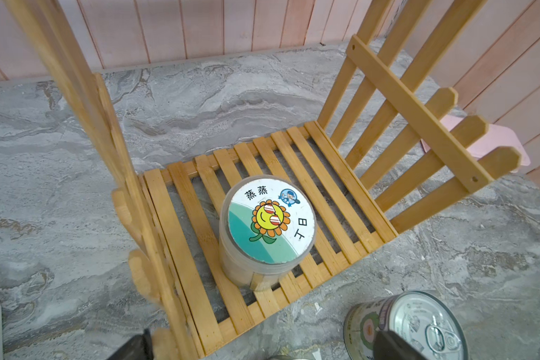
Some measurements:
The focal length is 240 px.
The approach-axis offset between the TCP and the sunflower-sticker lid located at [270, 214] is 4 in.
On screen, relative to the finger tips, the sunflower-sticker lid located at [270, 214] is higher.
